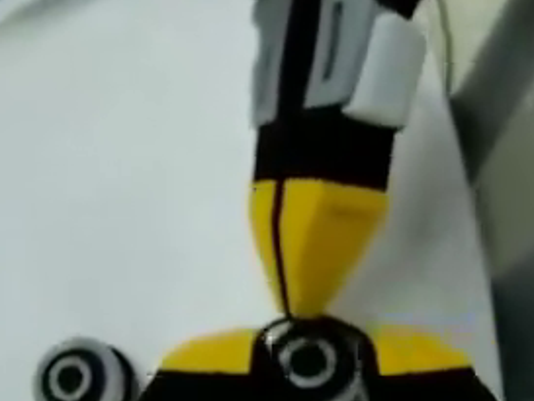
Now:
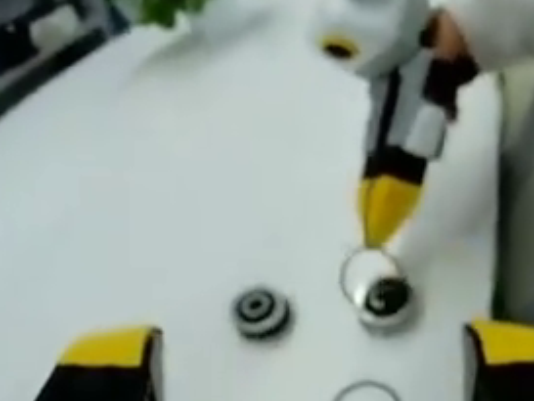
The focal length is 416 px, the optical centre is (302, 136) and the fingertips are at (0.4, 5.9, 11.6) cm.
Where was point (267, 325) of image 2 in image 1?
out of view
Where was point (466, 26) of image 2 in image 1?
out of view
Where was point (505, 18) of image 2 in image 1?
out of view
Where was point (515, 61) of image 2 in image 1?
out of view
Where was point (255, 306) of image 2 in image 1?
[71, 382]
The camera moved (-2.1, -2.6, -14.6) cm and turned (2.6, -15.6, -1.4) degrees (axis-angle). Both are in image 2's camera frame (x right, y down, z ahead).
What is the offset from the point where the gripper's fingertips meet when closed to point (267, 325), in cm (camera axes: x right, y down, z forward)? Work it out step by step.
Match in image 1: out of view, so can't triangulate
Depth: about 26.5 cm
Right of the camera: about -2.4 cm
Down from the camera: about 13.0 cm
Offset = (right, down, depth) - fingertips = (-2.4, 13.0, 26.5) - (0.4, 5.9, 11.6) = (-2.8, 7.1, 14.9) cm
Between the fingers? no
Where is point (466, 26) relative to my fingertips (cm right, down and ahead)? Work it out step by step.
Match in image 1: out of view, so can't triangulate
Depth: about 27.8 cm
Right of the camera: about 11.9 cm
Down from the camera: about -8.0 cm
Offset = (right, down, depth) - fingertips = (11.9, -8.0, 27.8) - (0.4, 5.9, 11.6) = (11.5, -13.9, 16.2) cm
Between the fingers? no
